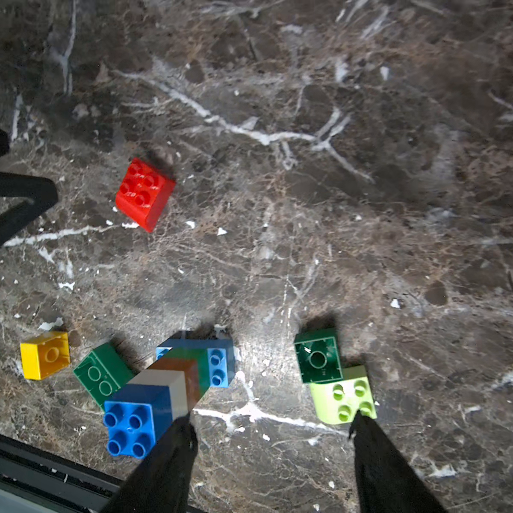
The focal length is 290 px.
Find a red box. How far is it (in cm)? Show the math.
Pixel: (143, 193)
Opposite edges: (131, 218), (155, 169)
Size in pixels = √((155 - 131)² + (218 - 169)²) = 55 px
Real size ≈ 4.4 cm
Depth = focal length × real size / size in pixels = 290 × 4.4 / 55 = 23.2 cm
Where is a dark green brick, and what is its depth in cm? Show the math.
Pixel: (314, 344)
Opposite edges: (297, 360), (338, 353)
Size in pixels = √((338 - 297)² + (360 - 353)²) = 42 px
Real size ≈ 3.1 cm
Depth = focal length × real size / size in pixels = 290 × 3.1 / 42 = 21.4 cm
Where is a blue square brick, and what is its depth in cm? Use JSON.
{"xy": [138, 417], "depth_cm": 16.2}
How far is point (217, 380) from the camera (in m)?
0.24
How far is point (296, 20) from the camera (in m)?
0.21
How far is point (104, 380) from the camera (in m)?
0.26
